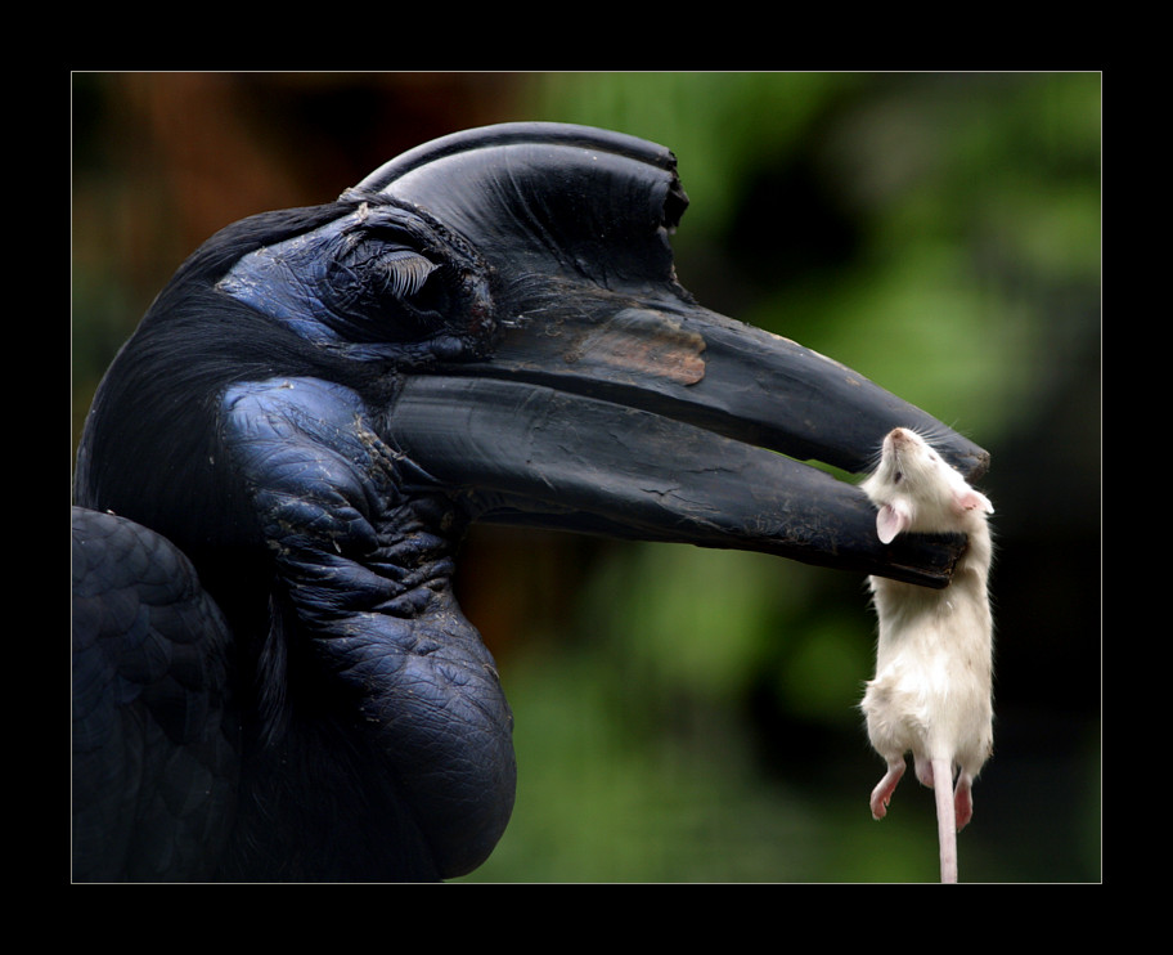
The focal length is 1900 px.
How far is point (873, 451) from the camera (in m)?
0.543
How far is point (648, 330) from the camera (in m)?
0.556
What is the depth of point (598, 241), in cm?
56.3
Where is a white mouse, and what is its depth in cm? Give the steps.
Location: (930, 640)
Edge pixels: (918, 435), (942, 879)
Size in the image = √((942 − 918)² + (879 − 435)²) = 445 px
Physical size ≈ 12.6 cm
Depth = focal length × physical size / size in the image = 1900 × 12.6 / 445 = 53.8 cm
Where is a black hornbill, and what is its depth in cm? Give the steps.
Location: (382, 478)
Edge pixels: (73, 774), (684, 207)
Size in the image = √((684 − 73)² + (774 − 207)²) = 834 px
Physical size ≈ 23.9 cm
Depth = focal length × physical size / size in the image = 1900 × 23.9 / 834 = 54.4 cm
